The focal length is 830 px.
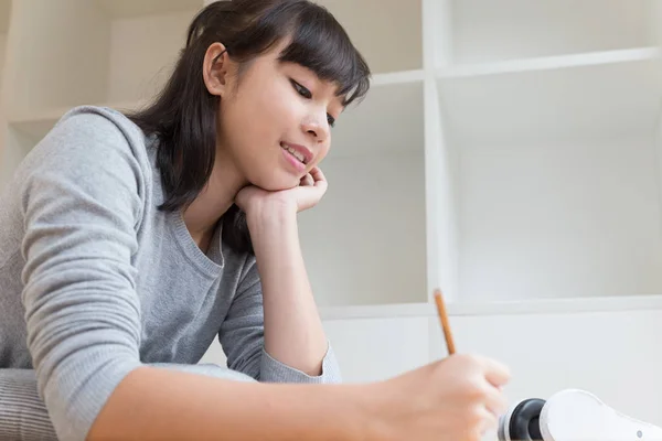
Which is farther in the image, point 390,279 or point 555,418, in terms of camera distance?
point 390,279

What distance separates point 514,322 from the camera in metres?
1.44

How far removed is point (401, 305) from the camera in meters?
1.50

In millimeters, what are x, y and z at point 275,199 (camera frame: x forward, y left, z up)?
(1093, 73, 28)

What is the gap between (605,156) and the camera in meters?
1.85

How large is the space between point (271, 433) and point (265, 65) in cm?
55

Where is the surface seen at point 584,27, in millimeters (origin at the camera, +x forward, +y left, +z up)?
(1905, -582, 445)

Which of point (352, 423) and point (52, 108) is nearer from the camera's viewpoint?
point (352, 423)

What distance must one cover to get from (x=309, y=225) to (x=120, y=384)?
132 centimetres

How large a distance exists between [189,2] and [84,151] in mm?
1462

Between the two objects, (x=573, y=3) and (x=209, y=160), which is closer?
(x=209, y=160)

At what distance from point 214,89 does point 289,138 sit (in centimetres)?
12

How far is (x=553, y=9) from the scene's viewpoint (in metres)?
1.94

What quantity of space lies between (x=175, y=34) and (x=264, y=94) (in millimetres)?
1259

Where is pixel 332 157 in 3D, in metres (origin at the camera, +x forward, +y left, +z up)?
(1.97, 0.00, 0.15)

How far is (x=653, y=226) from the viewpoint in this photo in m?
1.77

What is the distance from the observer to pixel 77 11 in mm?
2113

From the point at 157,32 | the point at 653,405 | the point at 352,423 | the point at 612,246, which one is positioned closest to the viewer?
the point at 352,423

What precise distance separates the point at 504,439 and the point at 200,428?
0.55 m

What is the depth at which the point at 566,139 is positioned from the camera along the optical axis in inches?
74.1

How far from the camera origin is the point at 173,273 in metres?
1.02

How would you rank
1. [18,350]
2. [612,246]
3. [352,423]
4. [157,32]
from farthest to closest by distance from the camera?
1. [157,32]
2. [612,246]
3. [18,350]
4. [352,423]

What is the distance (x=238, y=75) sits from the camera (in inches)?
41.0
